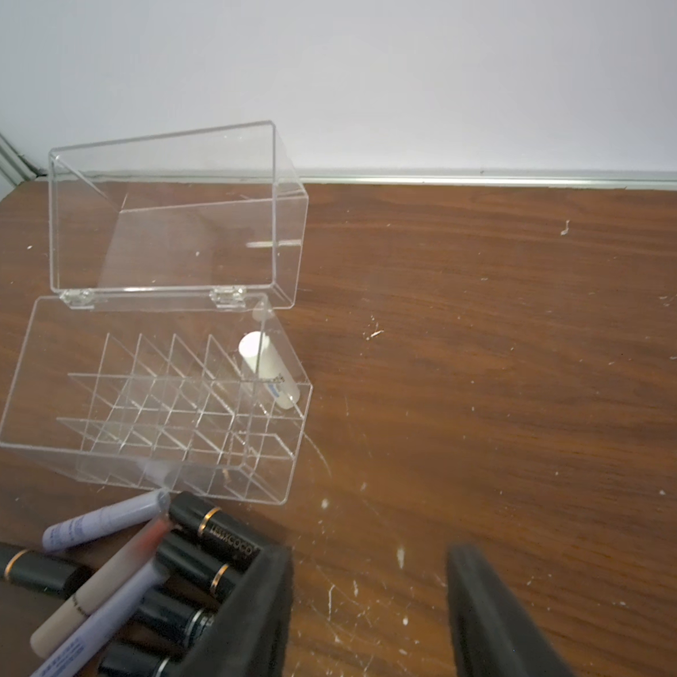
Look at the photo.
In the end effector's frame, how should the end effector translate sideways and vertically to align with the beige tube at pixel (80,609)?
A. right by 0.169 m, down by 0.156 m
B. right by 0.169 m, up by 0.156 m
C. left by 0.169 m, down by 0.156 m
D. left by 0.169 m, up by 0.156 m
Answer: C
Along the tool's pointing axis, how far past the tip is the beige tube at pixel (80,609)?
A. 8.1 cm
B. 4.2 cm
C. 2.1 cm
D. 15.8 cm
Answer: A
